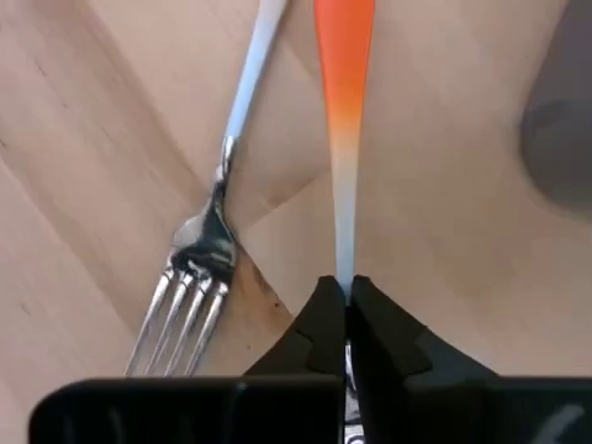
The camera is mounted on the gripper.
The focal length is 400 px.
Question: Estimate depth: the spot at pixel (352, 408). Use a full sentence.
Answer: The spot at pixel (352, 408) appears at a camera distance of 120 mm.

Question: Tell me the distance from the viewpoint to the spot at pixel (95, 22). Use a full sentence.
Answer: The estimated depth of the spot at pixel (95, 22) from the camera is 119 mm.

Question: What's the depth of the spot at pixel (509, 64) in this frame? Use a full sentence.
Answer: In this image, the depth of the spot at pixel (509, 64) is roughly 112 mm.

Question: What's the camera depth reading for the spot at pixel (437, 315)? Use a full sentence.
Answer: The spot at pixel (437, 315) appears at a camera distance of 119 mm.

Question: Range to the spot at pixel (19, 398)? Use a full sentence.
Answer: The distance between the lens and the spot at pixel (19, 398) is 131 mm.

